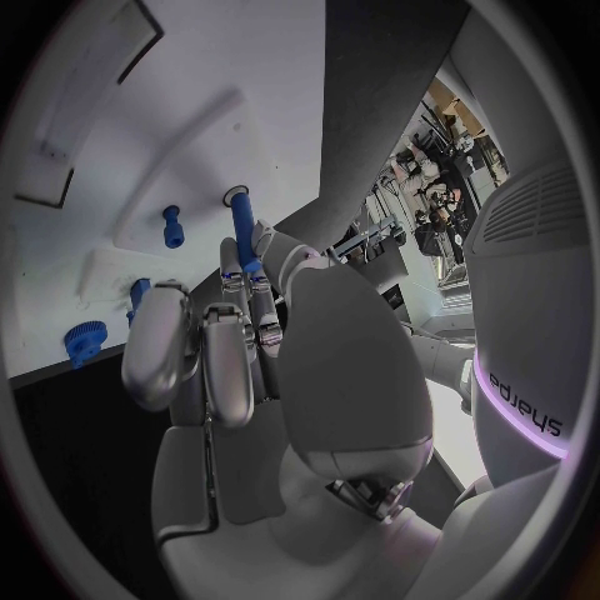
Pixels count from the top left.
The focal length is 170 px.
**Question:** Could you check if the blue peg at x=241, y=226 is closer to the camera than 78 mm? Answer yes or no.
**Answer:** no

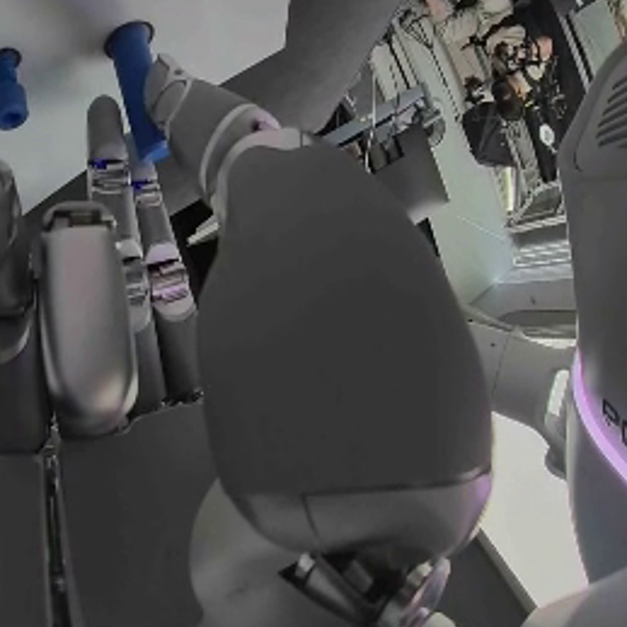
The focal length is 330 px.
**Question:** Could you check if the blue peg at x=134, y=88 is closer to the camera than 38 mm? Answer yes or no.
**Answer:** no

